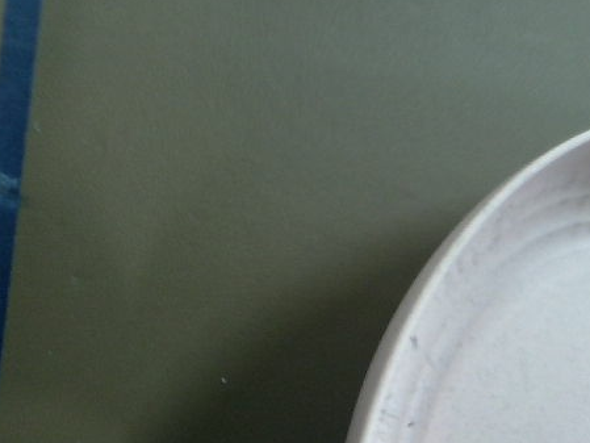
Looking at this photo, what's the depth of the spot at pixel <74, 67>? 18.0 cm, roughly.
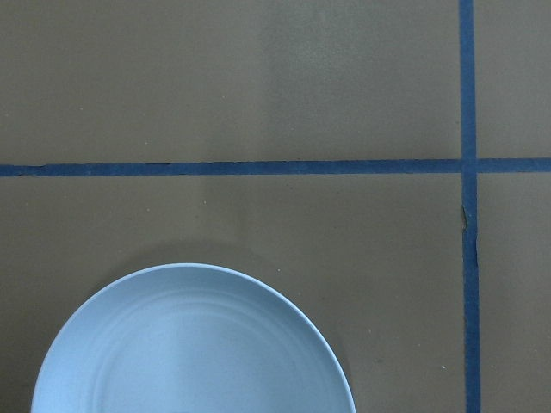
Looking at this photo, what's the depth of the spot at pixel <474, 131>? 28.9 cm, roughly.
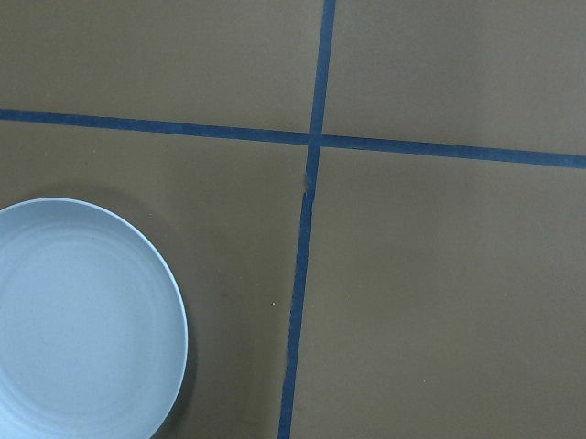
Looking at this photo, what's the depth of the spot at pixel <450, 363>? 34.9 cm, roughly.
